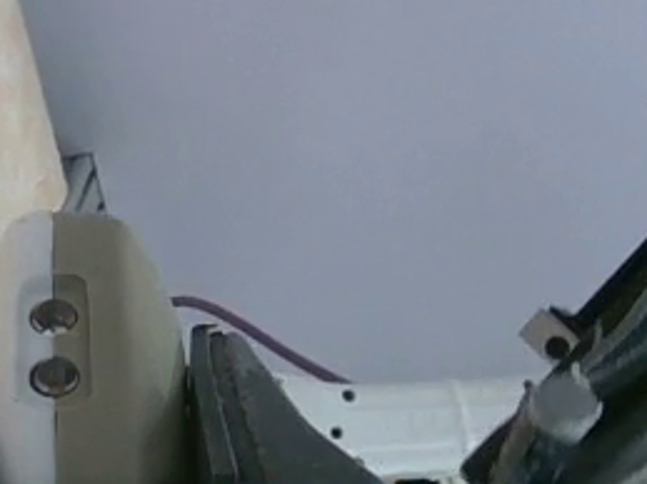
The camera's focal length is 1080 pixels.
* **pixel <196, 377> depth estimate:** 13.3 centimeters
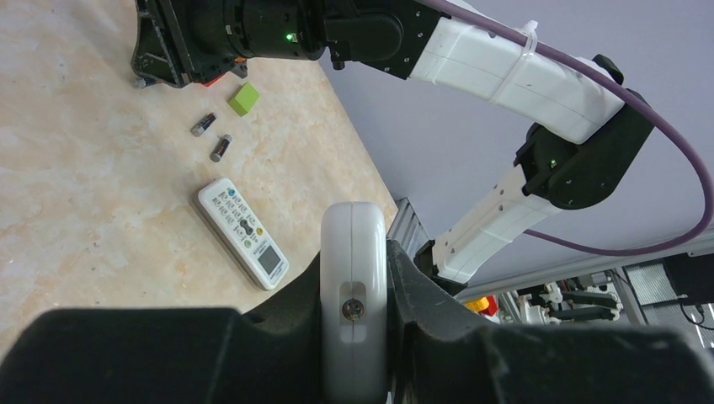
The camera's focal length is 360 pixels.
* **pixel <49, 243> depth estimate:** 26.1 centimeters
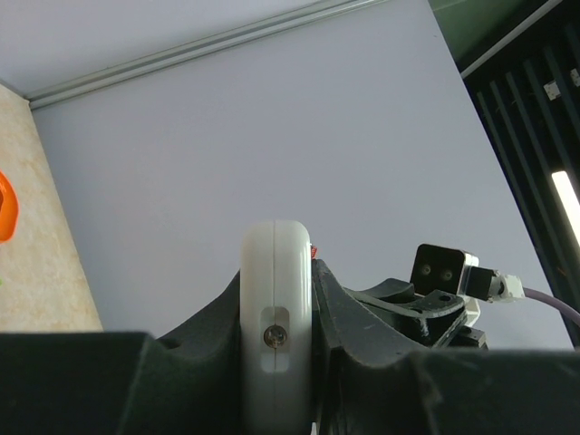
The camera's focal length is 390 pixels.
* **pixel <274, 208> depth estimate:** 86.6 centimeters
